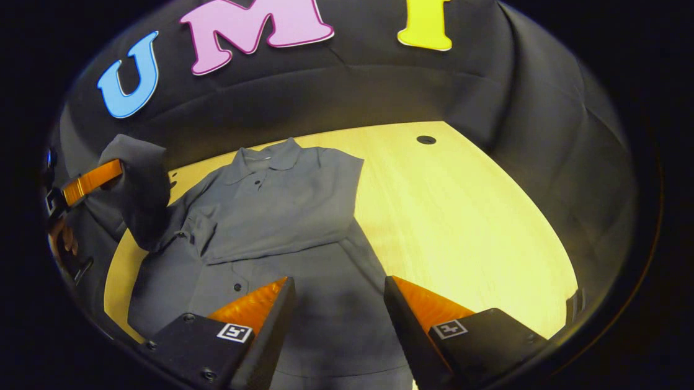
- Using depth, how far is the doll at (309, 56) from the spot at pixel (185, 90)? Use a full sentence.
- I don't see any doll in this image.
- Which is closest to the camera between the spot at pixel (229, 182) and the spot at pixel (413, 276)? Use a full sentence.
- The spot at pixel (229, 182) and the spot at pixel (413, 276) differ in depth, and the closer of them is the spot at pixel (413, 276).
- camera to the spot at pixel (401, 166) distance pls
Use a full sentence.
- The spot at pixel (401, 166) lies at roughly 16.3 inches from the camera.
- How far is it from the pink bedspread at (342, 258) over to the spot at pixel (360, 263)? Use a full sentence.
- There isn't a pink bedspread in this view.
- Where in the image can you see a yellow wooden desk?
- (468, 216)
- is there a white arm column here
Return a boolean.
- False
